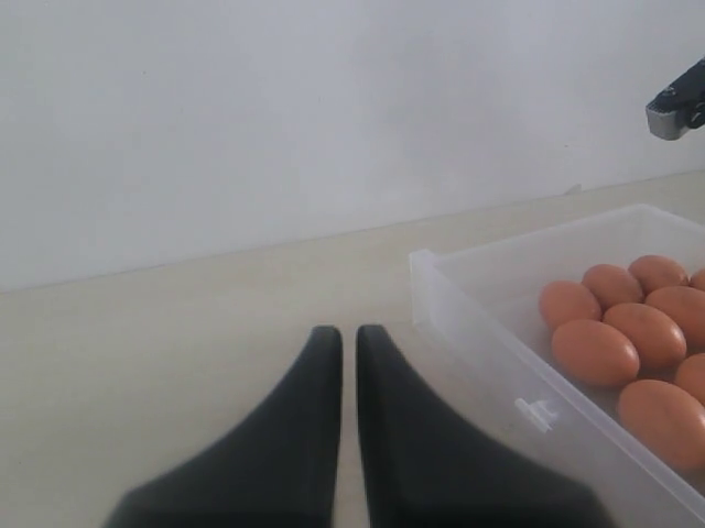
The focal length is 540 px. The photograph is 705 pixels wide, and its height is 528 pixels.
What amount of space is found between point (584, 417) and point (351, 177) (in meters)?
0.387

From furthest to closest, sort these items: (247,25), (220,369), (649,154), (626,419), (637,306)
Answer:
(649,154) → (247,25) → (220,369) → (637,306) → (626,419)

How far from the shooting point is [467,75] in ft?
1.922

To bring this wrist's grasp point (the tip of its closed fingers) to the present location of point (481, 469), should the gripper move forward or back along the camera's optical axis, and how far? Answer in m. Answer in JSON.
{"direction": "back", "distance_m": 0.057}

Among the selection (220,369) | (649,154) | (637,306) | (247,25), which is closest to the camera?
(637,306)

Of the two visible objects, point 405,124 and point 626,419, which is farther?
point 405,124

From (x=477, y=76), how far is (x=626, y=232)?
0.239 metres

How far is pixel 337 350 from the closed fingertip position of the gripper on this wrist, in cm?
2.2

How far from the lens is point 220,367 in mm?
435

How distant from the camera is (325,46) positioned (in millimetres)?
543

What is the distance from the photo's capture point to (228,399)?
1.311ft

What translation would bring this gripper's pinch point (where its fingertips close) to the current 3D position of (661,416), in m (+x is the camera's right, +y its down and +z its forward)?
(0.160, 0.060, 0.166)

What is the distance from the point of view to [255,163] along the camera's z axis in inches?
22.80

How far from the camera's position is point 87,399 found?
418mm

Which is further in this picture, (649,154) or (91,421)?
(649,154)

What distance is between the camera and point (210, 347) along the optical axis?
1.520 feet

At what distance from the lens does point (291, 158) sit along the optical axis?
585 mm

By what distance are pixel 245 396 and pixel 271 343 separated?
0.209 ft

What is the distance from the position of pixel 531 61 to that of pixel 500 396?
1.309 feet

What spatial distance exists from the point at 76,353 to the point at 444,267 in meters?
0.327

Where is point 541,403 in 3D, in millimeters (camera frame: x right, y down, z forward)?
(106, 91, 302)

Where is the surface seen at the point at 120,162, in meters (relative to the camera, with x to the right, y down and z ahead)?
(-0.232, -0.078, 0.552)

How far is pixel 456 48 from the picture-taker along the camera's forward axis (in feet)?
1.873

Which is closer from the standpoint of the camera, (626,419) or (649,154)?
(626,419)

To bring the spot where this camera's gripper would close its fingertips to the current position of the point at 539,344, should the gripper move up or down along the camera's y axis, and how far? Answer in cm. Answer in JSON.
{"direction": "down", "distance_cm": 4.4}

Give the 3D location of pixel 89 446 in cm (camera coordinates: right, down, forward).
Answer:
(-17.8, 14.1, 37.4)

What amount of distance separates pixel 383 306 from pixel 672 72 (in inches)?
17.71
